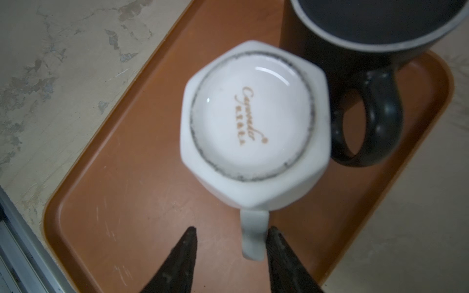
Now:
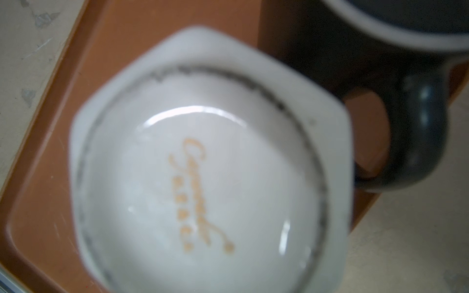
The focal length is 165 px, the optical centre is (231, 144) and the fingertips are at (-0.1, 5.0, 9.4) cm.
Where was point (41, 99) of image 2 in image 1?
[114, 106]
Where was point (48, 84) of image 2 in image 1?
[121, 97]
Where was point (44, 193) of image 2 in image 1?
[96, 179]
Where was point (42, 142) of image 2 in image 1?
[104, 139]
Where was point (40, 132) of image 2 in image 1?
[105, 131]
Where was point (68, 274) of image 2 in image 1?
[98, 256]
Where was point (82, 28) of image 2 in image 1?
[152, 62]
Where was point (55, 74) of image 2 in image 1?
[128, 90]
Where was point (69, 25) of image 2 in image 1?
[143, 60]
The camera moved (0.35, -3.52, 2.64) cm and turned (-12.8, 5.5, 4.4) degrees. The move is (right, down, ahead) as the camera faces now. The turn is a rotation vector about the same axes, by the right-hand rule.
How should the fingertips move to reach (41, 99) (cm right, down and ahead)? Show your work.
Match in image 1: (114, 106)
Lens distortion: small
With the camera's turn undone = (114, 106) rotated by (12.8, -5.5, -4.4) degrees = (73, 71)
Shift in x = 73 − 41 = 32 px
Pixels from centre = 73 − 231 = -158 px
Depth = (focal length × move right − pixels from centre × move ahead) / shift = (165 × 0.35 − (-158) × 2.64) / 32 = (57.75 − (-417.12)) / 32 = 474.87 / 32 = 14.8 cm
Right of the camera ≈ -17.1 cm
Down from the camera ≈ -3.8 cm
Offset = (right, down, depth) − fingertips = (-17.1, -3.8, 14.8) − (-0.1, 5.0, 9.4) = (-17.0, -8.8, 5.4) cm
Would the fingertips close on that exact spot? no
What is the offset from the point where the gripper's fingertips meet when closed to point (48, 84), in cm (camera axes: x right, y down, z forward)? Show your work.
Match in image 1: (121, 97)
Lens distortion: small
With the camera's turn undone = (121, 97) rotated by (12.8, -5.5, -4.4) degrees = (79, 59)
Shift in x = 79 − 48 = 31 px
Pixels from centre = 79 − 231 = -152 px
Depth = (focal length × move right − pixels from centre × move ahead) / shift = (165 × 0.35 − (-152) × 2.64) / 31 = (57.75 − (-401.28)) / 31 = 459.03 / 31 = 14.8 cm
Right of the camera ≈ -16.5 cm
Down from the camera ≈ -5.0 cm
Offset = (right, down, depth) − fingertips = (-16.5, -5.0, 14.8) − (-0.1, 5.0, 9.4) = (-16.4, -10.0, 5.4) cm
Would the fingertips close on that exact spot? no
